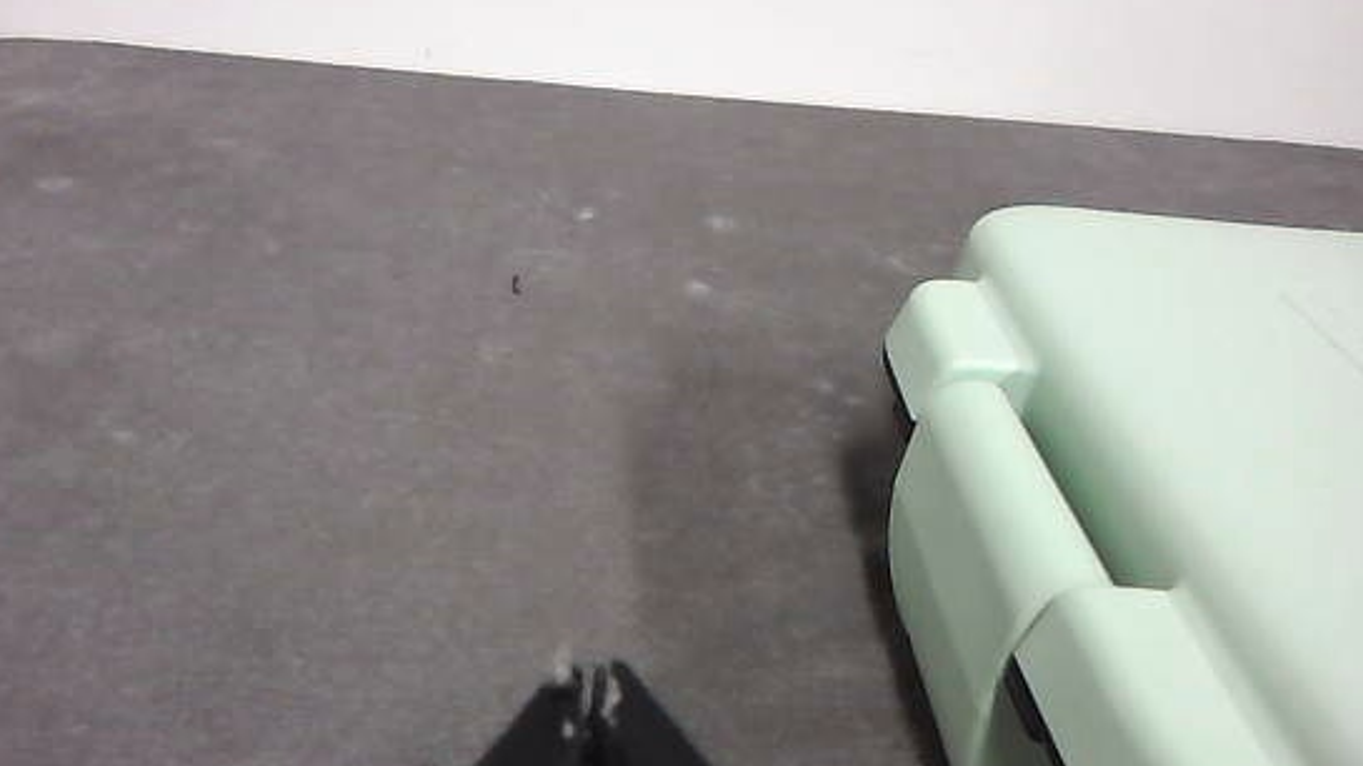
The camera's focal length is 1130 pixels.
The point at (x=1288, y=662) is 8.3 centimeters above the work surface.
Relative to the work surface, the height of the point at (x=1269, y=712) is 7.9 centimeters.
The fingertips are 11.4 centimeters off the work surface.
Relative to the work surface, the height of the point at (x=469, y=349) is 0.0 centimeters.
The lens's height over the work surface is 20.6 centimeters.
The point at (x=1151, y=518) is 7.9 centimeters above the work surface.
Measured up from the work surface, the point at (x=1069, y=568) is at 7.2 centimeters.
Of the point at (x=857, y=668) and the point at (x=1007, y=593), the point at (x=857, y=668) is lower.
